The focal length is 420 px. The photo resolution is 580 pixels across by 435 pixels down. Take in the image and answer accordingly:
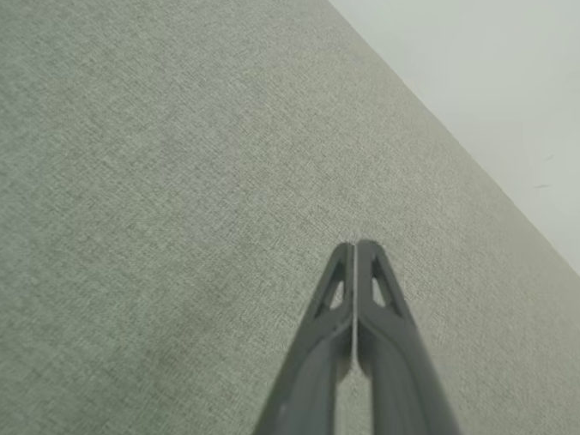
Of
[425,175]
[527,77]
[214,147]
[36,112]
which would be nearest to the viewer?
[36,112]

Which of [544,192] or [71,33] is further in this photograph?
[544,192]

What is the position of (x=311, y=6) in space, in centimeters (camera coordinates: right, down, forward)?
(2.0, -18.8, 38.3)

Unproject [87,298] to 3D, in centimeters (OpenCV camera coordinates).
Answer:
(-6.7, 2.7, 14.9)

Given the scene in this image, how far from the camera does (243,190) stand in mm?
203

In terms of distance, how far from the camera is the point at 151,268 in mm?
164

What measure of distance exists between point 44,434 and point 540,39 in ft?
2.09

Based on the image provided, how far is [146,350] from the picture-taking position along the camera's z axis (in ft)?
0.49

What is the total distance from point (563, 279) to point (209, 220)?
1.254ft

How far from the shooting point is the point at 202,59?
0.24m

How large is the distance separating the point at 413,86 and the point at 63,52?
51.5 cm

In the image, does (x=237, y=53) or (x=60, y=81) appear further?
(x=237, y=53)

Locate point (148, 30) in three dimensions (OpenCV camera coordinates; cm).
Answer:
(-7.1, -9.5, 22.8)

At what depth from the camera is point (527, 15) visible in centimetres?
51.0

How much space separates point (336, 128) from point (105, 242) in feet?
0.54

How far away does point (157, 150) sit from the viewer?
0.627 feet

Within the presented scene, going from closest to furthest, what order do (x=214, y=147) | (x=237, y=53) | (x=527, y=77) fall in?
(x=214, y=147) → (x=237, y=53) → (x=527, y=77)

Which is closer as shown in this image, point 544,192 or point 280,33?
point 280,33

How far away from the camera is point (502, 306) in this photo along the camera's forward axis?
0.28 m

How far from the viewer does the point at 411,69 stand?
0.60 meters

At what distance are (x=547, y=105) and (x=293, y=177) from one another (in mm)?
506

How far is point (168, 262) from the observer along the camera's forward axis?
0.17 metres

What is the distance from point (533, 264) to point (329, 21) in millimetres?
294
